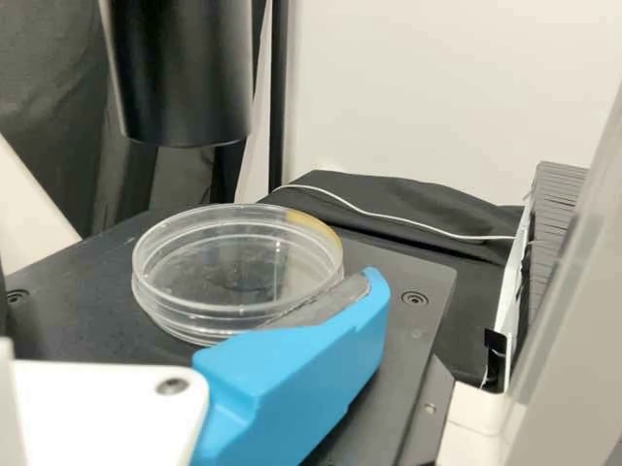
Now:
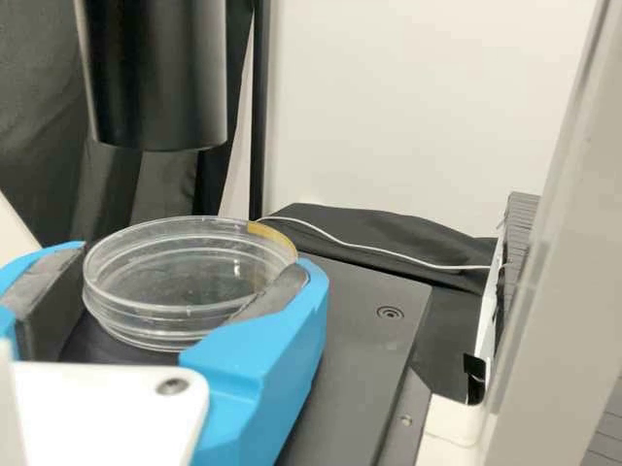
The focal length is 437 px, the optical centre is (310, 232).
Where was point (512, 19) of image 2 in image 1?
[531, 75]
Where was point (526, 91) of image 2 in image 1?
[548, 142]
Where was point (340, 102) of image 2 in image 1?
[364, 153]
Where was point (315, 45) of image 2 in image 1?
[340, 101]
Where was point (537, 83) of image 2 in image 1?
[560, 134]
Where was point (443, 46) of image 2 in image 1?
[464, 100]
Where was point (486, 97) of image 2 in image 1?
[508, 148]
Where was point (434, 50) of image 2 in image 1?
[455, 105]
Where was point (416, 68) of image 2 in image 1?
[438, 121]
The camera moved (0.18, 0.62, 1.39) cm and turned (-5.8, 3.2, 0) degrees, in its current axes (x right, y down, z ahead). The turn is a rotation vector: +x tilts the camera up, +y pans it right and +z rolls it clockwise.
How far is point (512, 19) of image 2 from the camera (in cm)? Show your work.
In image 1: (531, 75)
Lens distortion: small
Without the rotation = (531, 75) rotated by (5.8, -3.2, 0) degrees = (510, 28)
Disparity in y = 28 − 19 = 9 px, too small to triangulate
Depth ≈ 66.9 cm
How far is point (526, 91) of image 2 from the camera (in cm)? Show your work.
In image 1: (548, 142)
Lens distortion: small
Without the rotation = (548, 142) rotated by (5.8, -3.2, 0) degrees = (523, 98)
Disparity in y = 98 − 91 = 7 px, too small to triangulate
Depth ≈ 71.1 cm
